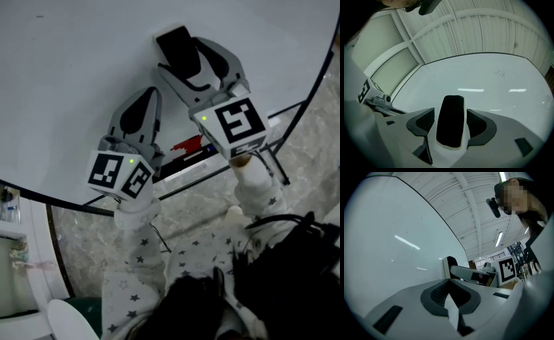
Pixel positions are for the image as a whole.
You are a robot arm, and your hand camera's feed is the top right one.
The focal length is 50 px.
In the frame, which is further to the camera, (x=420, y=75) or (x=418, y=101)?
(x=420, y=75)

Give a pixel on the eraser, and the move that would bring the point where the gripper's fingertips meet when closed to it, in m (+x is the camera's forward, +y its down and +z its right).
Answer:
[450,111], offset (-0.019, 0.001, 0.009)

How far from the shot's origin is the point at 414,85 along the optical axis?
0.297 meters

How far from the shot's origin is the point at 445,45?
1238mm

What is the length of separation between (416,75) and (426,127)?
1.506 ft

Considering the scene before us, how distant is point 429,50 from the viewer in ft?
4.640

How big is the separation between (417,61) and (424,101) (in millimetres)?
1960

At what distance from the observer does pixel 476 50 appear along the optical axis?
1.114 metres

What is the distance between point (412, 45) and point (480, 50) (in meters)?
2.066

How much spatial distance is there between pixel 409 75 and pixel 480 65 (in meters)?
1.840

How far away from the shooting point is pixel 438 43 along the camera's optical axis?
47.72 inches

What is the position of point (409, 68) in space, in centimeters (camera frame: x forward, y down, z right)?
(139.3, -52.0, -135.9)

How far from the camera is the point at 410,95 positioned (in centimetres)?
24.9

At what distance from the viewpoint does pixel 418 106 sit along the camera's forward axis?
0.173 metres

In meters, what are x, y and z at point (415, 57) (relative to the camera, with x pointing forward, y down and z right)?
(1.423, -0.898, -1.181)

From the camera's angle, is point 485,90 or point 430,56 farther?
point 430,56

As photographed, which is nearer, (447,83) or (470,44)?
(447,83)

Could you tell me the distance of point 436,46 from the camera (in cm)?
130.7
